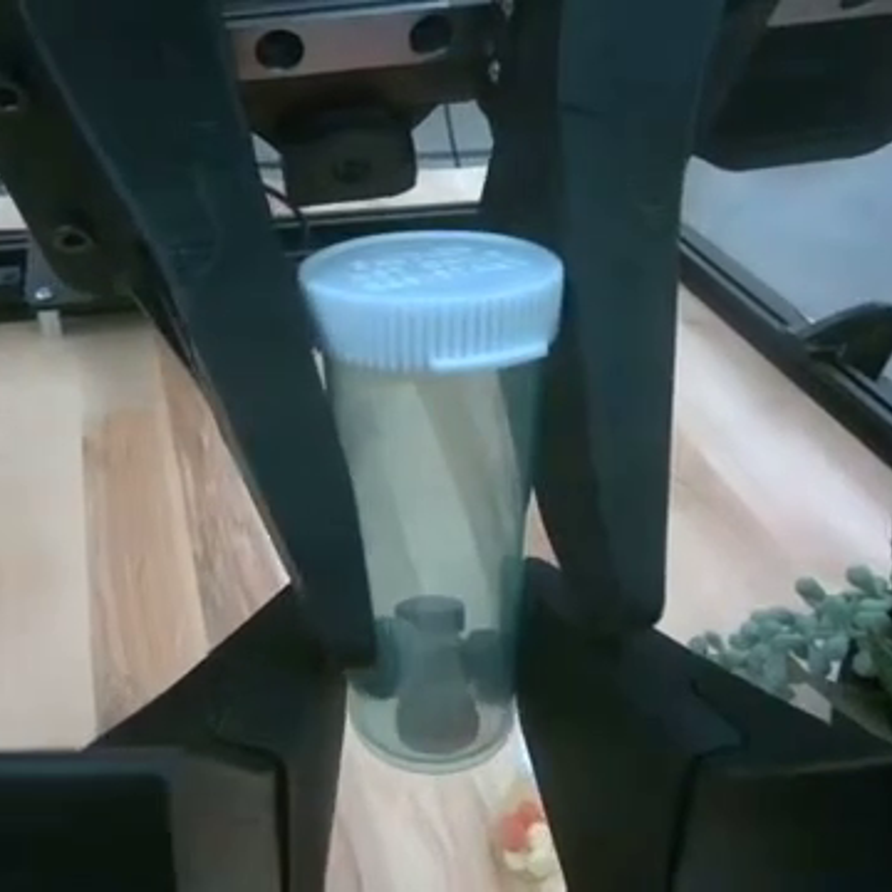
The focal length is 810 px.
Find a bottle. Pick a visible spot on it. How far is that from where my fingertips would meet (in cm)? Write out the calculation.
Where the fingertips would meet: at (429, 586), depth ≈ 10.9 cm
Bottle: at (434, 301), depth ≈ 7.2 cm
Forward = object depth - fingertip depth = 7.2 - 10.9 = -3.7 cm
Right of the fingertips ≈ -0.3 cm
Down from the fingertips ≈ -3.2 cm
Total distance = √(forward² + right² + down²) = √((-3.7)² + (-0.3)² + (-3.2)²) = 4.9 cm
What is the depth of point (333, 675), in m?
0.081
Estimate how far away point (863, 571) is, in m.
0.270
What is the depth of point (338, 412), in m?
0.082
